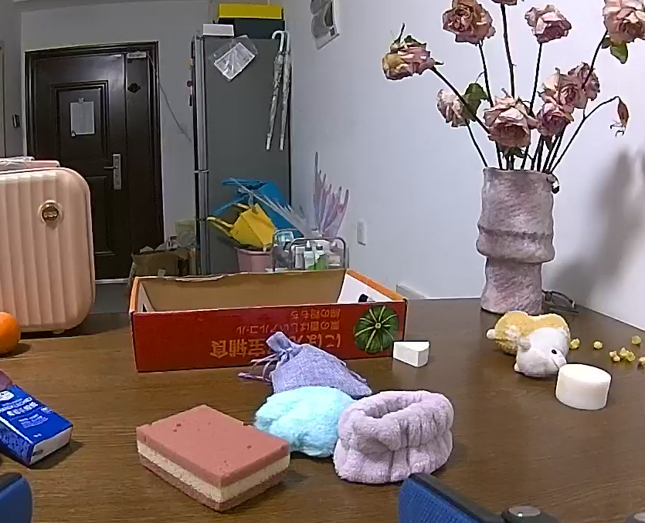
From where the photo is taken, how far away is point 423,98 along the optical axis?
1.724 metres

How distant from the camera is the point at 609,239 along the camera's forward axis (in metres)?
0.981

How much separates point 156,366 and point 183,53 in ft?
15.505

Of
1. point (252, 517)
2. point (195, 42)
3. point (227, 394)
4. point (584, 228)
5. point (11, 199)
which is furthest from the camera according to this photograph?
point (195, 42)

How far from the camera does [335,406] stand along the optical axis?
1.520 ft

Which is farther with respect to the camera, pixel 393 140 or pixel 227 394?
pixel 393 140

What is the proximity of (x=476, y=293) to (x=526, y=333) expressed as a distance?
80.7 centimetres

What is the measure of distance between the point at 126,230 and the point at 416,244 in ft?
12.133

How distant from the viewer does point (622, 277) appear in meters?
0.947

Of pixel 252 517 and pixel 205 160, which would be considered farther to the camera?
pixel 205 160

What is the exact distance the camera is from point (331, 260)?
2.449m

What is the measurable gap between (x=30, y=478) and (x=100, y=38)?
16.405 ft

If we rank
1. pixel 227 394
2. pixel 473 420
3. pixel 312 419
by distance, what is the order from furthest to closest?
pixel 227 394 > pixel 473 420 > pixel 312 419

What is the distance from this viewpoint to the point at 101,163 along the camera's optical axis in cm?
476.0

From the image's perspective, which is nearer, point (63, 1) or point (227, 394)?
point (227, 394)

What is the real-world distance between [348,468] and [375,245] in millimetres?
1814

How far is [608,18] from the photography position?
722 mm

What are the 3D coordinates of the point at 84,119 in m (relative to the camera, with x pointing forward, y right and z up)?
(4.658, -2.021, 1.299)

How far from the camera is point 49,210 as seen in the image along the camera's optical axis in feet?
2.360

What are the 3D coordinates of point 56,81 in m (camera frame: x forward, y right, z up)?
(4.530, -2.246, 1.655)

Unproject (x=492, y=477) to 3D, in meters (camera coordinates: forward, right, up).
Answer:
(0.422, 0.140, -0.164)

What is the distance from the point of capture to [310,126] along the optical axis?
9.852 feet

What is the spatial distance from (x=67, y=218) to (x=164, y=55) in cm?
452.1
